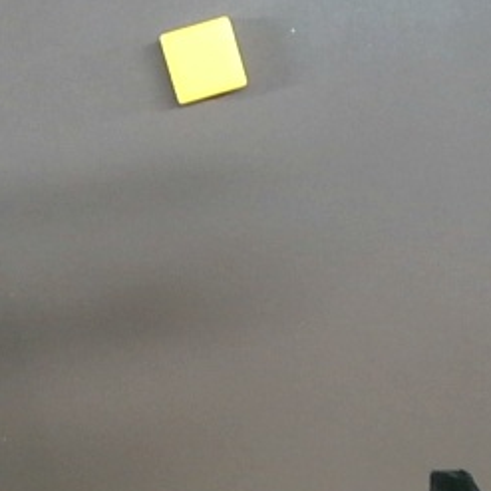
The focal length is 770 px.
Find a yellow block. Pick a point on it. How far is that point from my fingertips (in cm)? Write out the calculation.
Where the fingertips would meet: pixel (204, 485), depth ≈ 16.4 cm
Yellow block: pixel (203, 58), depth ≈ 54.6 cm
Ahead = object depth - fingertip depth = 54.6 - 16.4 = 38.2 cm
Right of the fingertips ≈ -2.6 cm
Down from the fingertips ≈ -16.4 cm
Distance = √(ahead² + right² + down²) = √(38.2² + (-2.6)² + (-16.4)²) = 41.7 cm
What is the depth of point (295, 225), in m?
0.604
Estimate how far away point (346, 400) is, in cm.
63.1
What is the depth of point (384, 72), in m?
0.581
